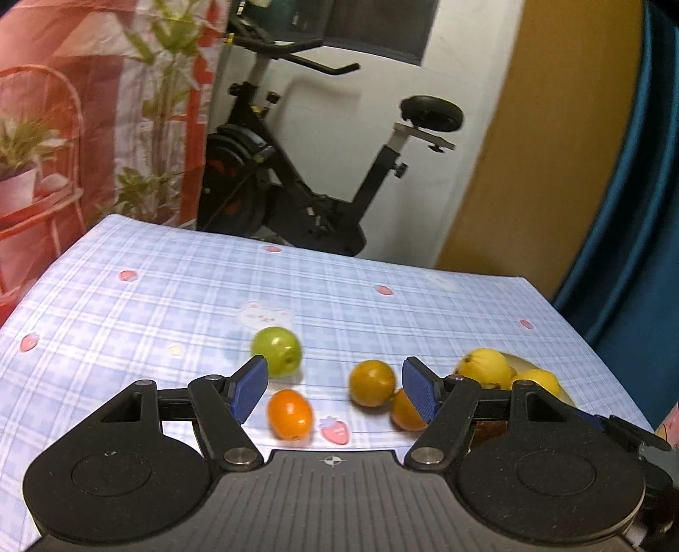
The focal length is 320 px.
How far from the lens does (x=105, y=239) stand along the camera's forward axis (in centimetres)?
40.0

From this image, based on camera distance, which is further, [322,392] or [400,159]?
[400,159]

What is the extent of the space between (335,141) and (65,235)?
1089 mm

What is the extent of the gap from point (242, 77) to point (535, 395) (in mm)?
1602

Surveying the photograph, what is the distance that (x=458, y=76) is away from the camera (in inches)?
39.44

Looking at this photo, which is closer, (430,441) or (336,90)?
(430,441)

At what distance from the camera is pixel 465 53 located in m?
0.941

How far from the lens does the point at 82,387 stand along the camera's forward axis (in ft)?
0.676

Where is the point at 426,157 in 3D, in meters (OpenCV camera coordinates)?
(0.380, -0.533, 1.204)

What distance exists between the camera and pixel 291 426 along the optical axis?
22.0cm

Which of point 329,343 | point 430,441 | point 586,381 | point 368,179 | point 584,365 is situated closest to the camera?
point 430,441

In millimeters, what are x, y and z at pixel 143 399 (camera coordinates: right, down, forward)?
(-55, 33, 77)

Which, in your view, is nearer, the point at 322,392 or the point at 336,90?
the point at 322,392

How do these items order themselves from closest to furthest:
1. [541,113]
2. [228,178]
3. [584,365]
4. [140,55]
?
1. [584,365]
2. [541,113]
3. [140,55]
4. [228,178]

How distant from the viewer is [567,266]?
62.9 centimetres

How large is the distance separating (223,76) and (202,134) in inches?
21.17

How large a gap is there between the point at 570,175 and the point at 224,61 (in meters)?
1.504

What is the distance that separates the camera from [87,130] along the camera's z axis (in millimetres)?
556

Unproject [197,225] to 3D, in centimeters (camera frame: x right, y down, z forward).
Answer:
(-59.0, -26.7, 127.8)

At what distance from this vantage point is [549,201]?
58.0 centimetres

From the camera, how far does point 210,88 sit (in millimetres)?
899

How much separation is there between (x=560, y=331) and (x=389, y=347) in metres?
0.399

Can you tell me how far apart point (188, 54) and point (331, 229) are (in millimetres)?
806
